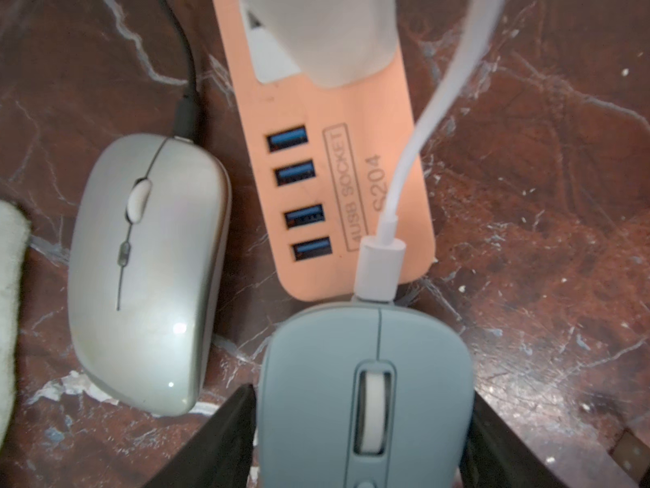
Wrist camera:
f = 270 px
(1) In the picture from the camera on the wrist, what's the up/down difference between the silver mouse and the gripper's direction line?
(A) down by 3.6 centimetres
(B) up by 3.6 centimetres
Solution: B
(2) How far away is the orange power strip from the hand's fingertips?
(A) 6.7 centimetres
(B) 13.9 centimetres
Solution: A
(3) To center the gripper on the silver mouse, go left or right?
(A) right
(B) left
Solution: B
(4) Along the line the hand is pointing, how far ahead of the fingertips does the silver mouse lie?
Solution: 2.1 centimetres
